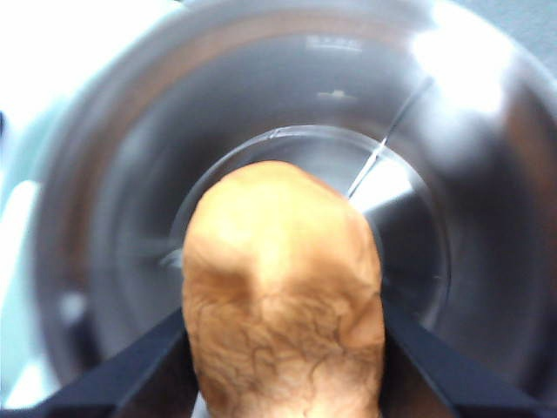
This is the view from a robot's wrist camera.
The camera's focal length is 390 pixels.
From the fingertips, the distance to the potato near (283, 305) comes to 4.6 centimeters.
